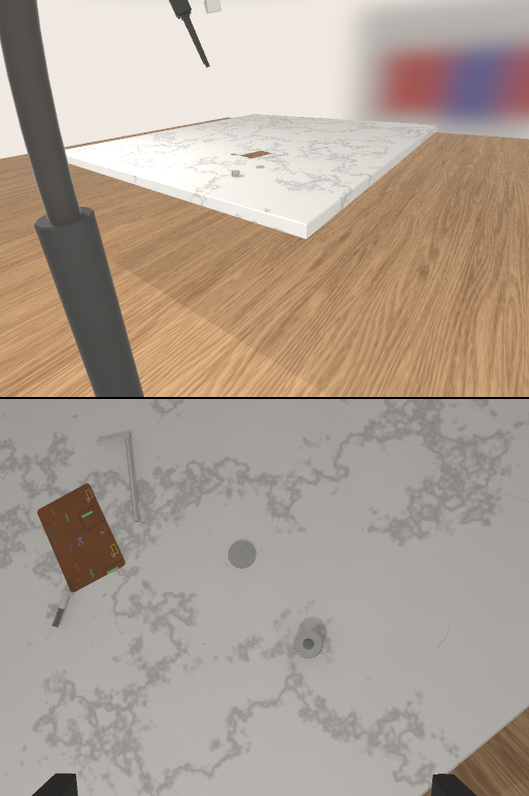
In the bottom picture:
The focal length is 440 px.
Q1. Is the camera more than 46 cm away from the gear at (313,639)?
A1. no

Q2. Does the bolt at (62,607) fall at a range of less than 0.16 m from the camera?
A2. no

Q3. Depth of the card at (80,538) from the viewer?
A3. Approximately 39 cm.

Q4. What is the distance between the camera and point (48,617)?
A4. Estimated at 38 cm.

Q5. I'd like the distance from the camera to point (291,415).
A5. Depth: 39 cm.

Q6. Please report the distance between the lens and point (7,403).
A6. Around 42 cm.

